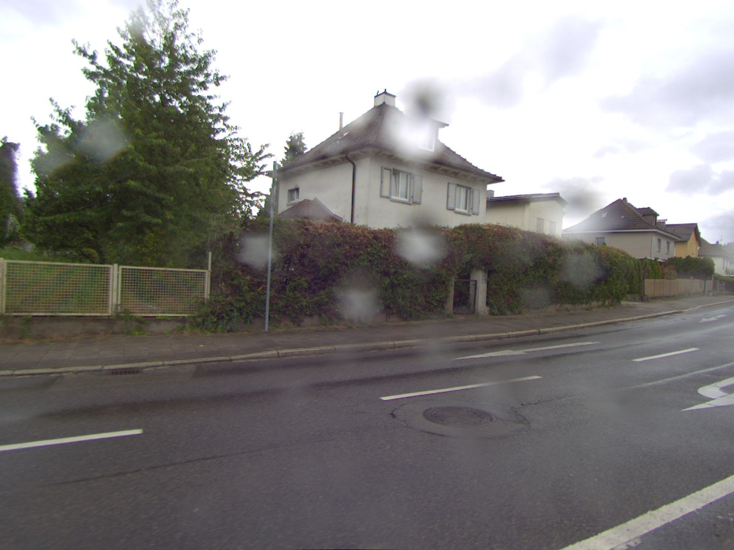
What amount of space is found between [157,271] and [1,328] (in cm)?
293

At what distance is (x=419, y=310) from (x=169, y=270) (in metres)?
7.13

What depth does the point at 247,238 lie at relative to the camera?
10352 millimetres

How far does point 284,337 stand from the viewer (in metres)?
8.98

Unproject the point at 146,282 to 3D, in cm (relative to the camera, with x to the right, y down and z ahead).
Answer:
(-584, 19, 1169)

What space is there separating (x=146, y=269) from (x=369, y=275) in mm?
5896

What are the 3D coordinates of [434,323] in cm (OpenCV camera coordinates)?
(171, 120, 1171)

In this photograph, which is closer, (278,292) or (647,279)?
(278,292)

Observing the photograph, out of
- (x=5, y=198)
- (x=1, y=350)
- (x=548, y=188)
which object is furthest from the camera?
(x=548, y=188)

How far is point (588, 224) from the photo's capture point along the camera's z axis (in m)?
51.8

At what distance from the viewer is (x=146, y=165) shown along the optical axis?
1098 centimetres

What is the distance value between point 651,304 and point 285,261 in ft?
56.9

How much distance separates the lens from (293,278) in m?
11.1

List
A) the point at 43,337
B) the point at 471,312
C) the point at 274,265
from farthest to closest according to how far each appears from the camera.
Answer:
1. the point at 471,312
2. the point at 274,265
3. the point at 43,337

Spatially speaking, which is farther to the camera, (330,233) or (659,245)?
(659,245)

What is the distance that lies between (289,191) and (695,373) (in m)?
20.6

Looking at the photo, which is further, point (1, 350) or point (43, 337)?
point (43, 337)

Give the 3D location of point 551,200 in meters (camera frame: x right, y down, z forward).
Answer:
(15.89, -6.19, 39.77)

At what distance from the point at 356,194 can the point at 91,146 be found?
11.5m

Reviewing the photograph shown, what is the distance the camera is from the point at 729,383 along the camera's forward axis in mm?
6588

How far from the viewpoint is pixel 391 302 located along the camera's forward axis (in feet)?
42.0

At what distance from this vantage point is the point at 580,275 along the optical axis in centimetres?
1890

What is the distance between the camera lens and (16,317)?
334 inches
